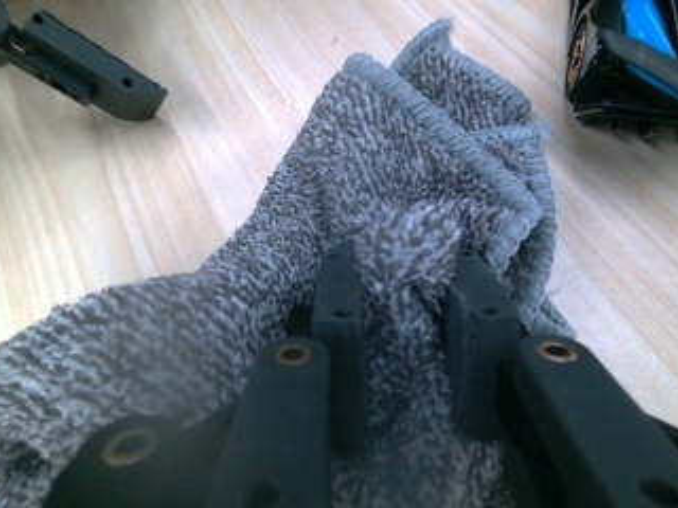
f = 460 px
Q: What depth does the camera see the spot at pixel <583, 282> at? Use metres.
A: 0.120 metres or so.
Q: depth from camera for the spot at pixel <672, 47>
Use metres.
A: Somewhere near 0.112 metres.
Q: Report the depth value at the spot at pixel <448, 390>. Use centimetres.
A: 8.6 centimetres or so.
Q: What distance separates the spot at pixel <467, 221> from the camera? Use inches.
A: Looks like 4.0 inches.
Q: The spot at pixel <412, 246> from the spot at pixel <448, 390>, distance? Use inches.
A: 1.2 inches
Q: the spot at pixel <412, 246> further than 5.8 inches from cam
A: Nope.
